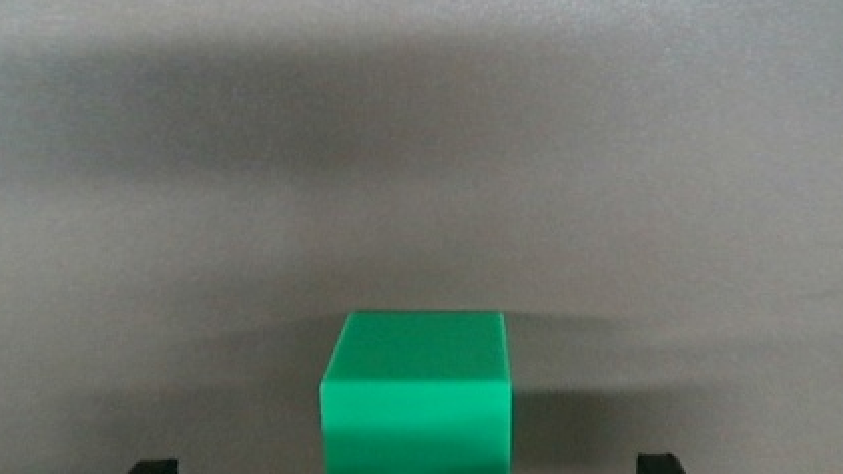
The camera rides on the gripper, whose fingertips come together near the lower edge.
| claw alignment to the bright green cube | right: 2 mm, then up: 12 mm |
